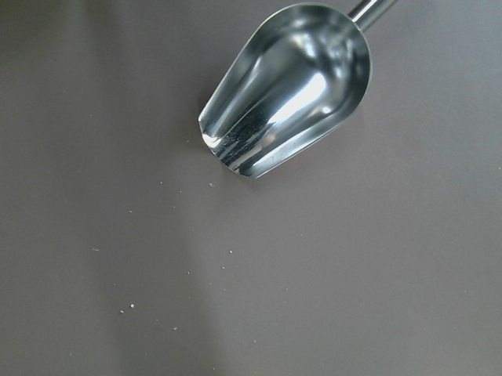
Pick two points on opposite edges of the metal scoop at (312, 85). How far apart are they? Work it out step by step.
Actual size ≈ 9.6 cm
Edges: (249, 40), (351, 112)
Apparent size = √((351 − 249)² + (112 − 40)²) = 125 px
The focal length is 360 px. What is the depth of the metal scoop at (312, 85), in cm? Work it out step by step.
Depth = focal length × actual size / apparent size = 360 × 9.6 / 125 = 27.6 cm
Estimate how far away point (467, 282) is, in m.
0.327
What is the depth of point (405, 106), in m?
0.313
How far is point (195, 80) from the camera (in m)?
0.310
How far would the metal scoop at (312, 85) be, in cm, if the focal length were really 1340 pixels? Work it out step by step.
Depth = focal length × actual size / apparent size = 1340 × 9.6 / 125 = 102.9 cm
